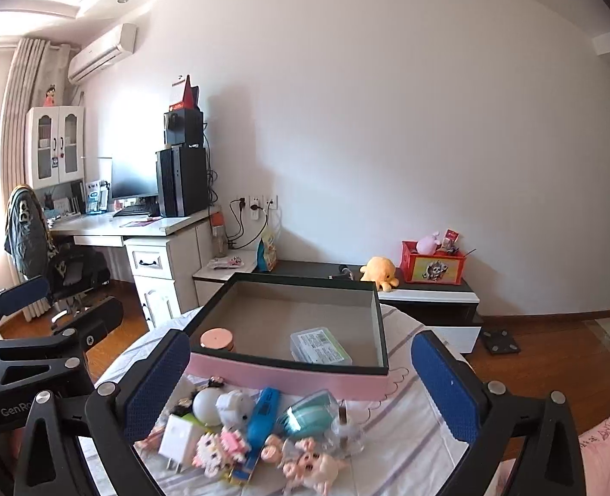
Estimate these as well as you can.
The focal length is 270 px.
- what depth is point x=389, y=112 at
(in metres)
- 1.262 metres
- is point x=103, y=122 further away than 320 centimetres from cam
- No
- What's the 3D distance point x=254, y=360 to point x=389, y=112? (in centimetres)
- 140.5 centimetres
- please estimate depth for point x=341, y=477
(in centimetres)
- 18.5 centimetres
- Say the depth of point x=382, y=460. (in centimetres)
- 19.9 centimetres
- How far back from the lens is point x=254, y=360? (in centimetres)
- 29.2 centimetres
